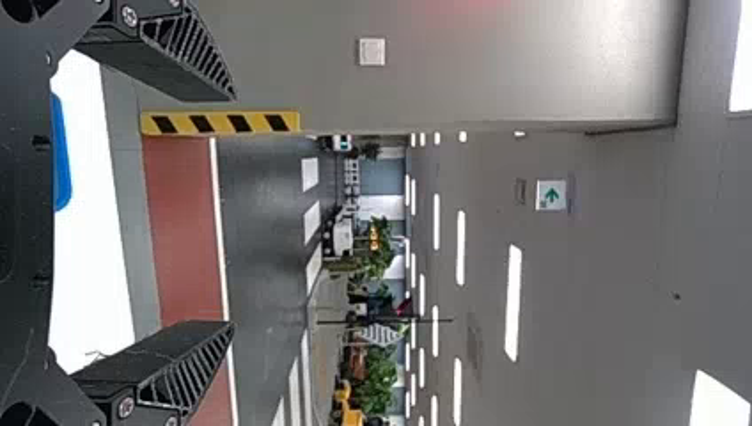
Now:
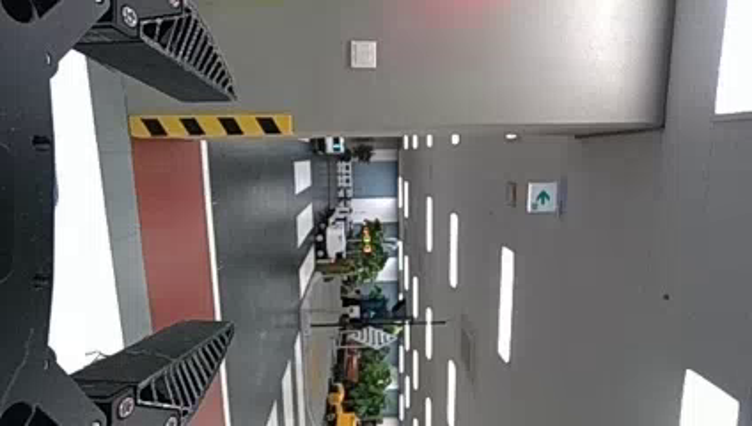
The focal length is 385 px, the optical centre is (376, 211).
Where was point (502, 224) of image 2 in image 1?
[510, 222]
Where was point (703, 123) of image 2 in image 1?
[717, 120]
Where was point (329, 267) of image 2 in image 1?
[335, 264]
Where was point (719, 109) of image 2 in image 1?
[733, 106]
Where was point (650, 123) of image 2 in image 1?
[661, 120]
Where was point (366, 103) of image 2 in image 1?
[373, 101]
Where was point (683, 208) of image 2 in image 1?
[695, 207]
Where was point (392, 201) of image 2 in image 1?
[399, 199]
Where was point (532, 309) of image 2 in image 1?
[540, 308]
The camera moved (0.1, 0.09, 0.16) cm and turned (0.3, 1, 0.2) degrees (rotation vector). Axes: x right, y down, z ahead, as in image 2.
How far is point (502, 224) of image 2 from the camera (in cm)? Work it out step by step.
Same point in image 1: (510, 222)
Lens distortion: small
With the camera's turn undone = (510, 222) rotated by (-0.3, -1, -0.2) degrees = (503, 223)
Disparity in x = 503 - 502 = 1 px, too small to triangulate
Estimated depth ~ 402.0 cm
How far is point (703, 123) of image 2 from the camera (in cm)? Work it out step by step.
Same point in image 1: (717, 120)
Lens distortion: small
With the camera's turn undone = (717, 120) rotated by (-0.3, -1, -0.2) degrees = (704, 122)
Disparity in x = 704 - 703 = 1 px, too small to triangulate
Estimated depth ~ 170.0 cm
